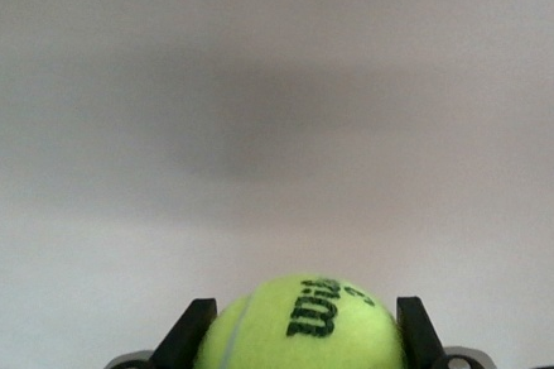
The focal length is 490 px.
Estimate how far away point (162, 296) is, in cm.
41.8
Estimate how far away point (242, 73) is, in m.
0.290
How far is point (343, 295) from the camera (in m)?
0.132
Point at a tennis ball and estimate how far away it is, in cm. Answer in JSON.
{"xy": [300, 360], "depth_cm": 11.4}
